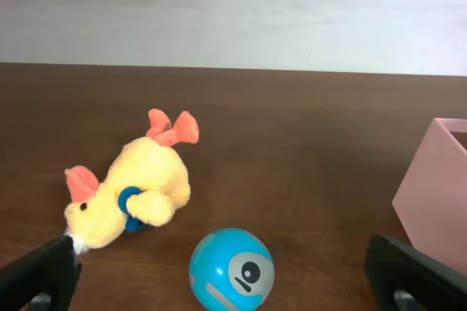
Prompt: To close the gap between the blue ball and the yellow plush duck by moving only the blue ball, which way should the arm slide it in the image, right or left?
Response: Left.

Prompt: To bring the yellow plush duck and the gripper together by moving only the gripper, which way should it go in the camera view: right or left?
Response: Left.

